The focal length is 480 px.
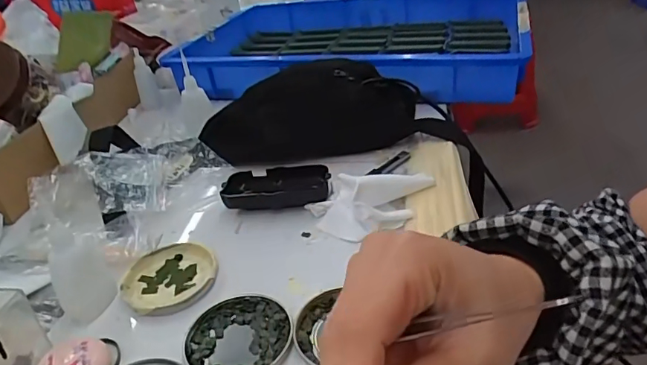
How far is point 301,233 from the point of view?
465mm

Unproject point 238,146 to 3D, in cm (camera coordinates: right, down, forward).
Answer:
(-10.4, -4.4, 59.1)

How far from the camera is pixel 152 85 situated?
80.3cm

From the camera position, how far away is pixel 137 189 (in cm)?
52.3

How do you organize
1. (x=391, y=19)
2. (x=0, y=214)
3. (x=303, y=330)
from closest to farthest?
(x=303, y=330) < (x=0, y=214) < (x=391, y=19)

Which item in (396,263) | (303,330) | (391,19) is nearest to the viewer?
(396,263)

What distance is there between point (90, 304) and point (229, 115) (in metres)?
0.273

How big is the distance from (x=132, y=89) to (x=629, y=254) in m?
0.707

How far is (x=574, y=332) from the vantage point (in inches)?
8.83

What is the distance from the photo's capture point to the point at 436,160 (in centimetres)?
55.6

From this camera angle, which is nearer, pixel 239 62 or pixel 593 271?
pixel 593 271

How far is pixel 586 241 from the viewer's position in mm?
227

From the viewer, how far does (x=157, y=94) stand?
2.669ft

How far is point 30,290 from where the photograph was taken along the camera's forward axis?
412mm

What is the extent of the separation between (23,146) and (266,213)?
291 millimetres

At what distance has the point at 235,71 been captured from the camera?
737 millimetres

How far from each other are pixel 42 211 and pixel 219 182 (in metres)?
0.206

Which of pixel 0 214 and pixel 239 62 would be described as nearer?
pixel 0 214

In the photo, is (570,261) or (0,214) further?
(0,214)

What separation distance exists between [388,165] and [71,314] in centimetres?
34.1

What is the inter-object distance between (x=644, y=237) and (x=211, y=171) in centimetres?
42.1

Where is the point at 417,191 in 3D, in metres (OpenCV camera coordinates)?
(0.095, 0.009, 0.487)

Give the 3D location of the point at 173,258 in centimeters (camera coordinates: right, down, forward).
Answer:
(-14.0, 7.0, 44.8)
